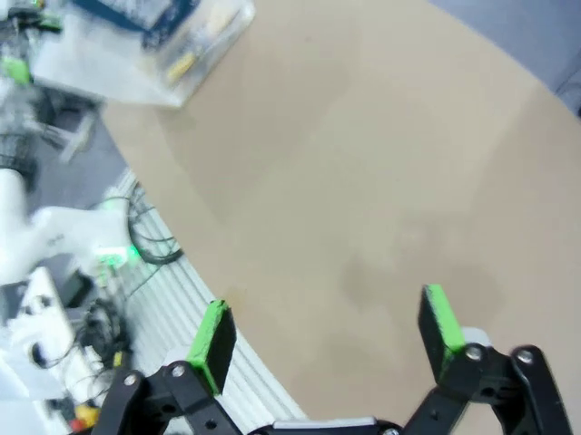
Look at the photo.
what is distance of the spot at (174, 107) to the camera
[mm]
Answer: 609 millimetres
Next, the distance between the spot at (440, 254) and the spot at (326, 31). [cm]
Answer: 43.3 centimetres
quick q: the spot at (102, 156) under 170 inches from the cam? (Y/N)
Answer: Y
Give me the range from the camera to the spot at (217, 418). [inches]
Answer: 3.0 inches
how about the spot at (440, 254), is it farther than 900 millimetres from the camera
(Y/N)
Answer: N
